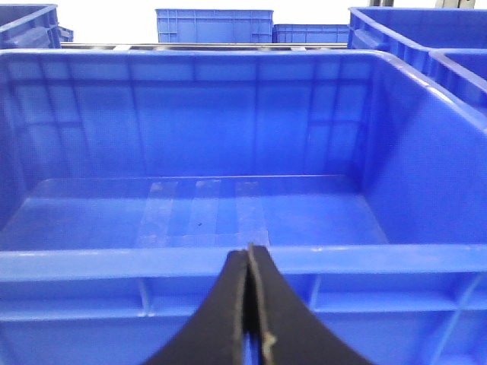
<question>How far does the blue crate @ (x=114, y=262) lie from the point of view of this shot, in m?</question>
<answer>0.147 meters</answer>
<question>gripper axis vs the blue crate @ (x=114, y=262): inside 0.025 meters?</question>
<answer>no</answer>
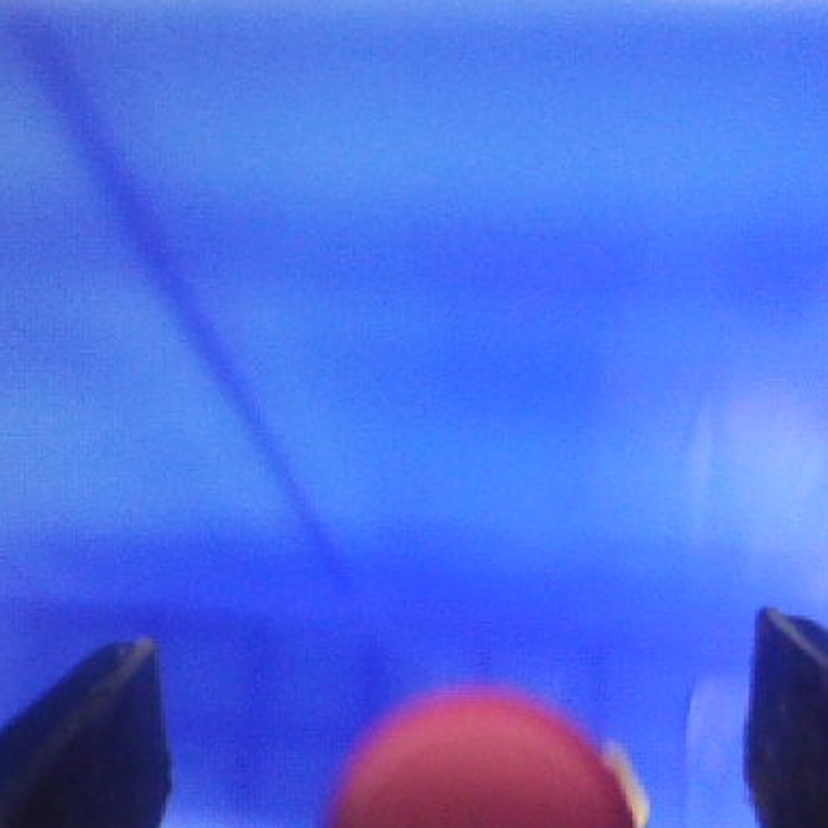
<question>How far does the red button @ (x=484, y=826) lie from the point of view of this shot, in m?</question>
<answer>0.126 meters</answer>
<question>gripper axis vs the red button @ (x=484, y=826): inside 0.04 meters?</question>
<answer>yes</answer>
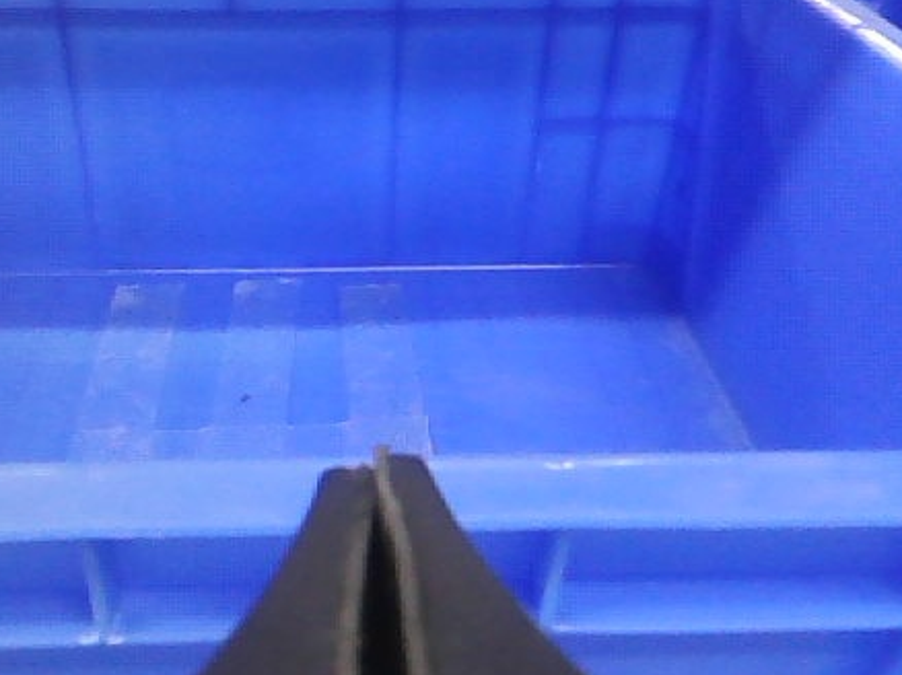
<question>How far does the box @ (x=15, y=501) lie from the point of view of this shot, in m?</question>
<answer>0.148 meters</answer>
